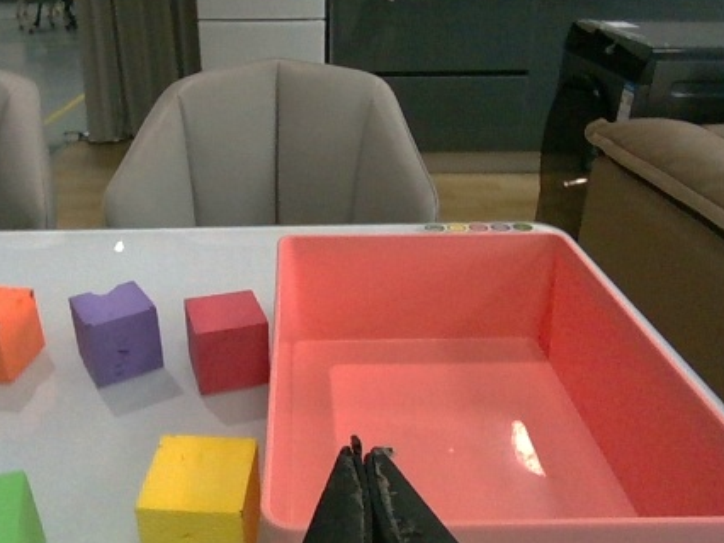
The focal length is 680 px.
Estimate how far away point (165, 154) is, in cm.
100.5
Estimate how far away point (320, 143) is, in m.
1.031
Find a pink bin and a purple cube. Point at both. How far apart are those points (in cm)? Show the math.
Pink bin: at (520, 411), depth ≈ 52.7 cm
Purple cube: at (116, 325), depth ≈ 55.0 cm
Gap in the image plane ≈ 32.7 cm
Depth gap = 55.0 - 52.7 = 2.3 cm
Straight-line distance = √(gap in the image plane² + depth gap²) = √(32.7² + 2.3²) = 32.8 cm
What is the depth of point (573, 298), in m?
0.536
